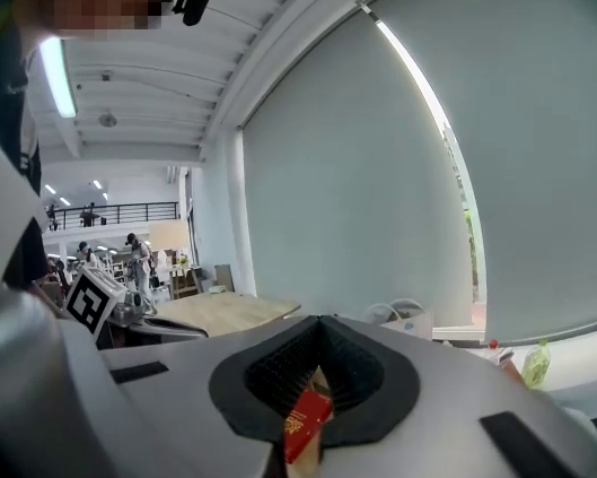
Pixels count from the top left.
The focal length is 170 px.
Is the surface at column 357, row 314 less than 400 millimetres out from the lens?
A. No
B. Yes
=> A.
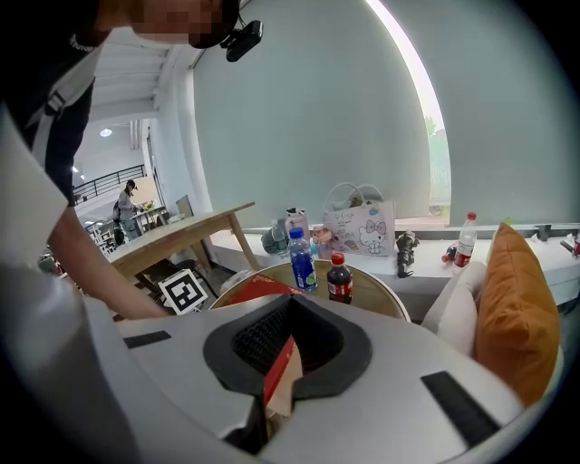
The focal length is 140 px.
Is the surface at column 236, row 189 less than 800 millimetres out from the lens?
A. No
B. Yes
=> A.
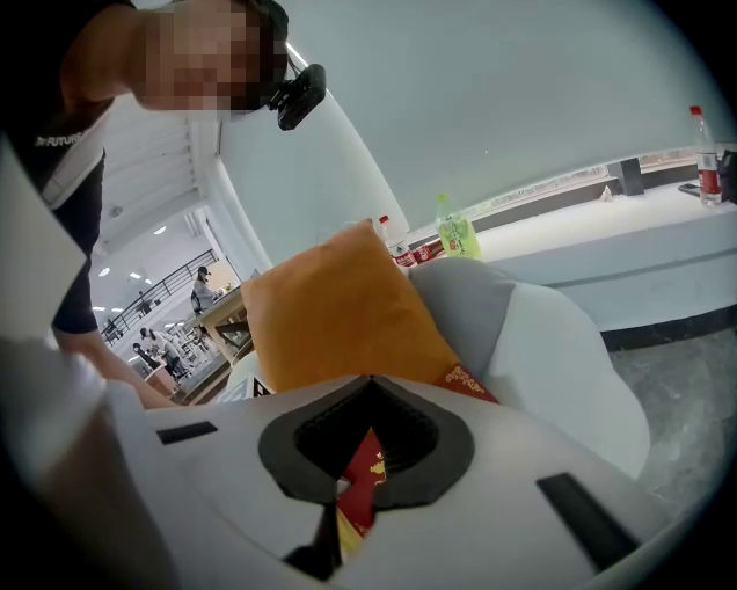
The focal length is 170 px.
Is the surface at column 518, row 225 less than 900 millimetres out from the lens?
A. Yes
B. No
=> A.
